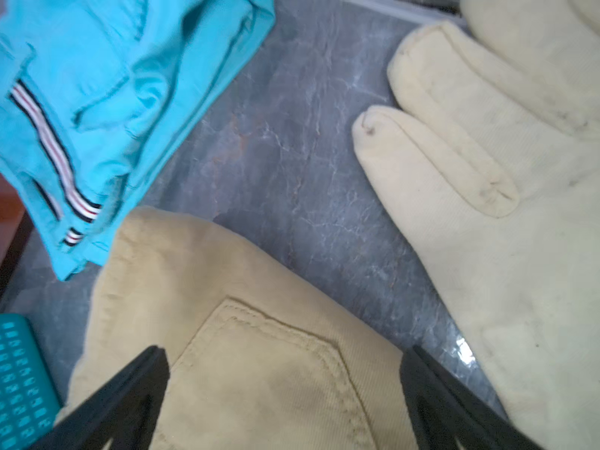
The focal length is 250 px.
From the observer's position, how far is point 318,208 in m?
0.15

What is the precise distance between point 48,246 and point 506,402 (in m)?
0.34

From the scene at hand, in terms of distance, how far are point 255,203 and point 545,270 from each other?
144mm

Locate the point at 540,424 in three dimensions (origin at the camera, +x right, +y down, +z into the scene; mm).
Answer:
(100, 78, 117)

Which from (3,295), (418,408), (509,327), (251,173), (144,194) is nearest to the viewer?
(418,408)

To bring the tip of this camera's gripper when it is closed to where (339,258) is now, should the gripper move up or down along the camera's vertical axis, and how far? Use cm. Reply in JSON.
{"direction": "up", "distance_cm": 3.1}

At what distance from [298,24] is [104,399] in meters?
0.19

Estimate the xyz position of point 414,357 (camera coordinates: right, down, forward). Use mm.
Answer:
(40, 44, 94)

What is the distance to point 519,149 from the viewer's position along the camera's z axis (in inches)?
4.59

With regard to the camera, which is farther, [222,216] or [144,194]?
[144,194]

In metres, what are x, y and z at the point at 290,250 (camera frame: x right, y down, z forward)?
(-0.007, 0.015, 0.160)

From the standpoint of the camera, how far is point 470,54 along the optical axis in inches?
4.93

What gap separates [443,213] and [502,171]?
0.092ft

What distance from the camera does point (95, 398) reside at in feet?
0.21

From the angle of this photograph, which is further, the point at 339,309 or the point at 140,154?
the point at 140,154

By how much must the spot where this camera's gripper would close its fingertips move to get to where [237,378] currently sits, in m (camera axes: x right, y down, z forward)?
(-0.027, 0.029, 0.042)

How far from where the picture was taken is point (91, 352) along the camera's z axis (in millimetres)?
146

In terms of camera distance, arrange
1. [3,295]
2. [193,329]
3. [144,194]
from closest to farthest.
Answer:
[193,329], [144,194], [3,295]

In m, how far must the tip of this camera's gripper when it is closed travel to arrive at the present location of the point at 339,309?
0.05

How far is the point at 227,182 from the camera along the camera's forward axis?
0.568 ft

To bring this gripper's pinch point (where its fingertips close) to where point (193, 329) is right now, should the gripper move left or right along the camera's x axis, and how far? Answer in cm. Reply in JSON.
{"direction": "left", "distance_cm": 5.2}

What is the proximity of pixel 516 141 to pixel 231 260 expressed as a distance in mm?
142

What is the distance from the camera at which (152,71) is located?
14.8 centimetres

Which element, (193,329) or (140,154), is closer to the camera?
(193,329)

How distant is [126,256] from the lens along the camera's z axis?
128 mm

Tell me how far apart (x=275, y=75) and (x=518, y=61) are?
122mm

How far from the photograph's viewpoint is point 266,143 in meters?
0.16
